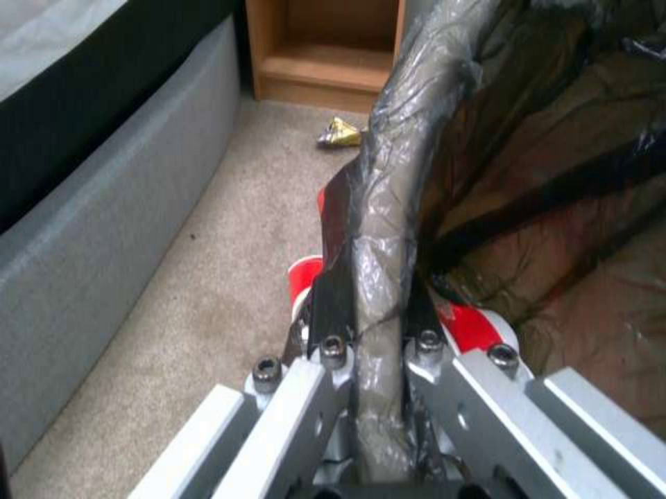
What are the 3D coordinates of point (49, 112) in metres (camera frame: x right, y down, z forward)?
(-0.320, -0.117, 0.384)

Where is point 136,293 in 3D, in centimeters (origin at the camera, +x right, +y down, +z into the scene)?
(-31.8, 5.3, 55.4)

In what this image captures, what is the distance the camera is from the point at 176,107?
59.0 centimetres

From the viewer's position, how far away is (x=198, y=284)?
1.951ft

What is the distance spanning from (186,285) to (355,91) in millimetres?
588

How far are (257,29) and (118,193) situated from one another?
579 mm

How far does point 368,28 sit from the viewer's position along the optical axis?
110.3cm

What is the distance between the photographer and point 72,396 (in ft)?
1.538

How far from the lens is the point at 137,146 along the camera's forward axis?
1.667 ft

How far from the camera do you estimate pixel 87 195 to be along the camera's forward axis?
17.00 inches

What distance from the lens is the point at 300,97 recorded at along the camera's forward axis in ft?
3.181

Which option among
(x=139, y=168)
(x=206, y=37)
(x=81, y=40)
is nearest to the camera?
(x=81, y=40)

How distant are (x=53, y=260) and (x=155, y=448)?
21.2 centimetres

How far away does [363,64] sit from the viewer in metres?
0.979

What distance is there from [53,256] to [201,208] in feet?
1.065

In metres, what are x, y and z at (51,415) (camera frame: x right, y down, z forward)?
(-0.363, 0.162, 0.438)

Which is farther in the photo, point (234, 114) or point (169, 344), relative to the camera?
point (234, 114)

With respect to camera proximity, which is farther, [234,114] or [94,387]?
[234,114]

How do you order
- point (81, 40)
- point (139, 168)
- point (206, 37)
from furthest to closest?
point (206, 37) → point (139, 168) → point (81, 40)

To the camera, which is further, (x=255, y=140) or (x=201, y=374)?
(x=255, y=140)

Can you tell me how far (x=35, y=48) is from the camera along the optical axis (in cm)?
33.8

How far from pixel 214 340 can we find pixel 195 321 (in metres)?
0.047

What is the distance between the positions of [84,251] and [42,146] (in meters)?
0.104
